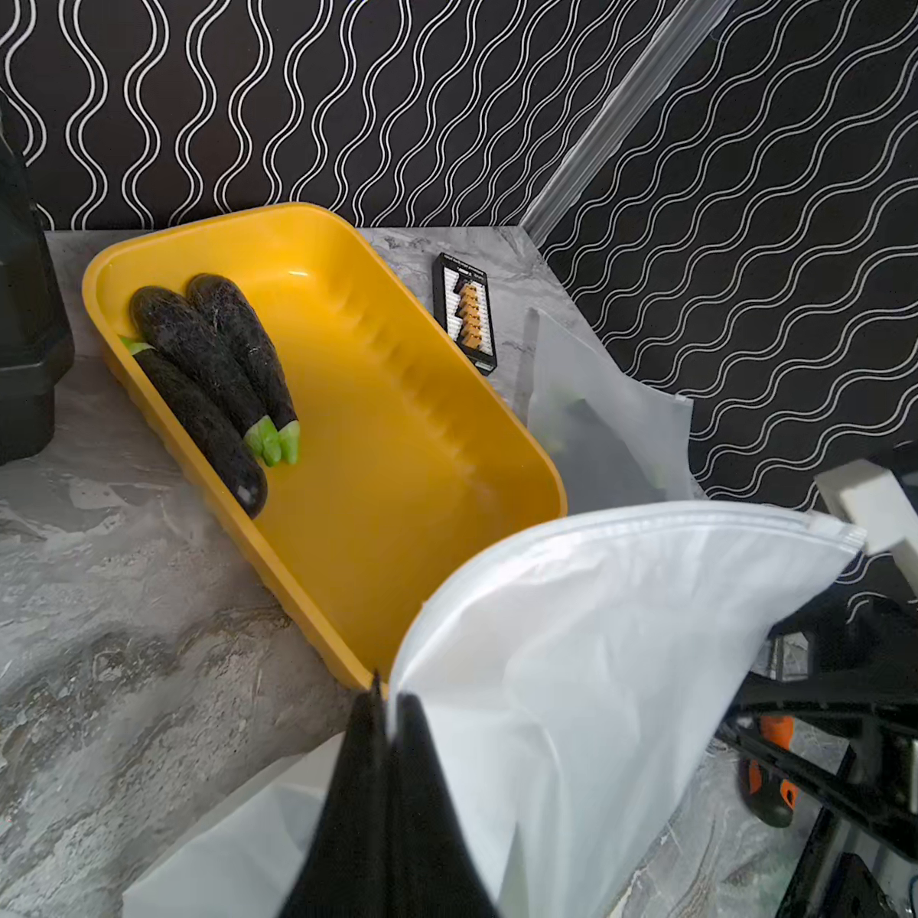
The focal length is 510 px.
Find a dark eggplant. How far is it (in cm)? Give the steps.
Location: (206, 425)
Opposite edges: (149, 345), (264, 504)
Size in pixels = √((264 − 149)² + (504 − 345)²) = 196 px
True size ≈ 13.6 cm
Depth = focal length × true size / size in pixels = 510 × 13.6 / 196 = 35.4 cm
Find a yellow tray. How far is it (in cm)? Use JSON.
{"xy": [421, 476], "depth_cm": 46.0}
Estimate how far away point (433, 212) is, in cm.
68.3
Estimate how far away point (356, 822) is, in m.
0.07
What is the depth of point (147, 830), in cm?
27.0
